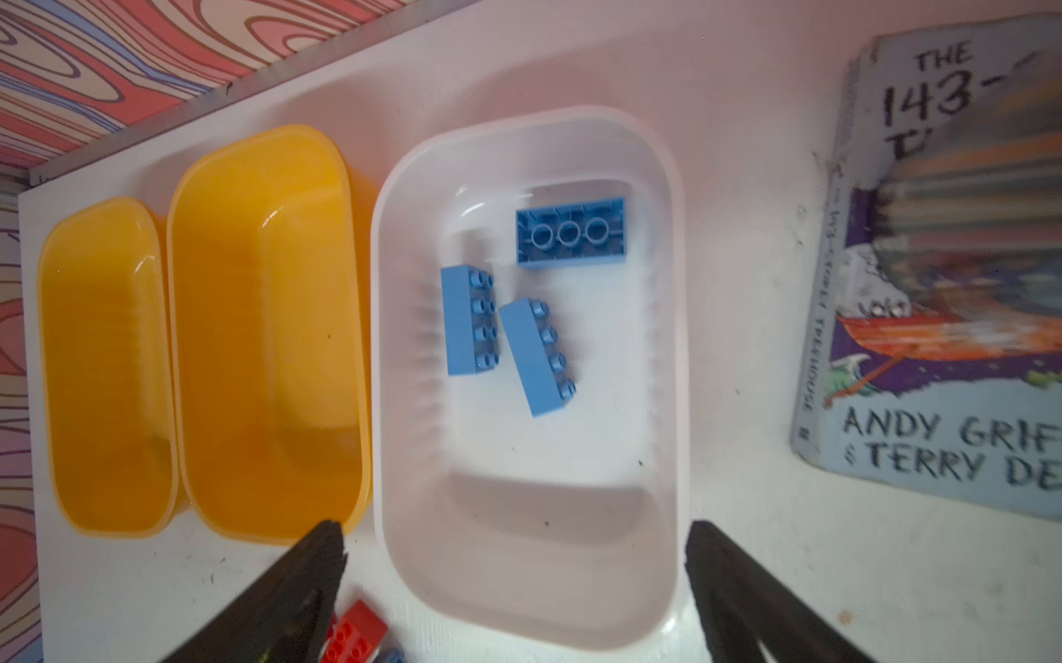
### Check whether the blue lego at 529,332 measures more than 38 millimetres from side to side. (yes/no)
No

### Which of the book and the white container is the camera farther from?
white container

